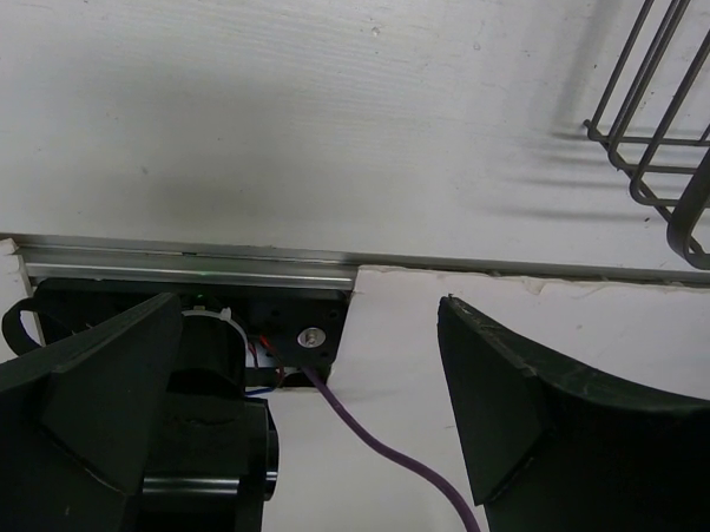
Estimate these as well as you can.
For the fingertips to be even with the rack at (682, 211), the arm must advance 4.2 cm.
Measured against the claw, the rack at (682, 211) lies right.
